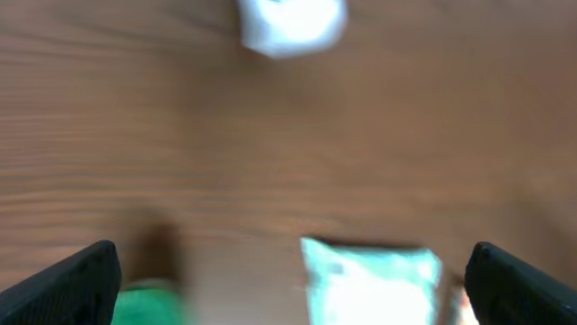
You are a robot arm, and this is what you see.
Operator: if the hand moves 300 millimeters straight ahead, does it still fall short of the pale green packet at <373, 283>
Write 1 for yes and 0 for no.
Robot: 0
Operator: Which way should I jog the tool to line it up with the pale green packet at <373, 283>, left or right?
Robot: Going by the photo, right.
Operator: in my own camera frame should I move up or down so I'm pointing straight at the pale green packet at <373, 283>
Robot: Go down to aim at the pale green packet at <373, 283>.
